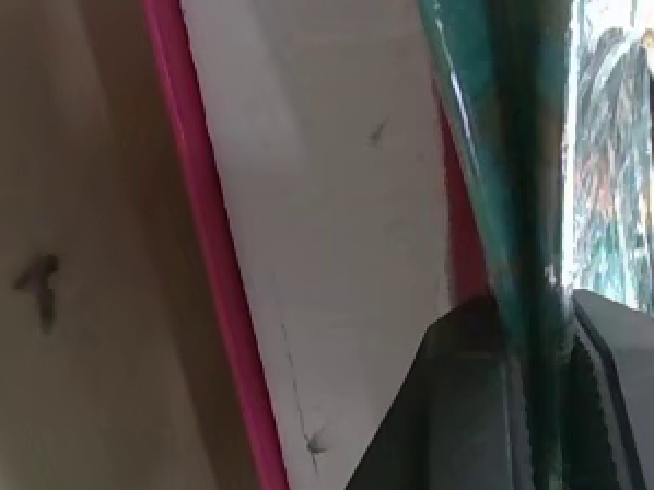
Prompt: How distant is the spot at x=276, y=488 from the spot at x=488, y=66, in centimetres? Reply in plain English.
Response: The segment joining the spot at x=488, y=66 and the spot at x=276, y=488 has a length of 8.3 centimetres.

Prompt: Estimate how far the spot at x=631, y=331 lies from the spot at x=252, y=390 in the physical scene. (Unit: centimetres) Reply in plain English.
Response: The direct distance between the spot at x=252, y=390 and the spot at x=631, y=331 works out to 6.2 centimetres.

Prompt: Please compare the spot at x=252, y=390 and the spot at x=631, y=331 and say which is nearer to the camera. Reply in plain English.
Response: Between the spot at x=252, y=390 and the spot at x=631, y=331, the one more in the foreground is the spot at x=631, y=331.

